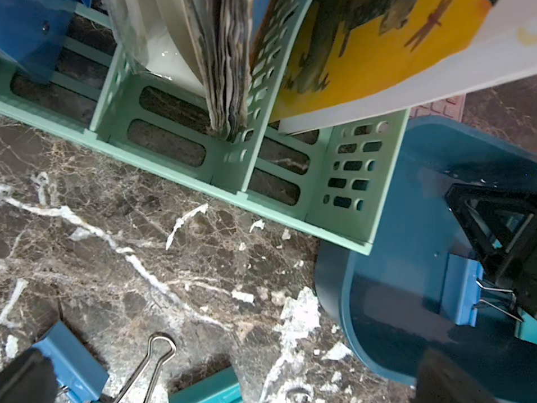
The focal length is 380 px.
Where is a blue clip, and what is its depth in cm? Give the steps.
Position in the image: (80, 375)
Edges: (44, 336), (99, 398)
Size in the image = √((99 − 44)² + (398 − 336)²) = 83 px
Actual size ≈ 5.1 cm
Depth = focal length × actual size ÷ size in the image = 380 × 5.1 ÷ 83 = 23.3 cm
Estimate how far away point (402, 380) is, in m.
0.24
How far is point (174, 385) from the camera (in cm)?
27.4
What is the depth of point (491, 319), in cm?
33.3
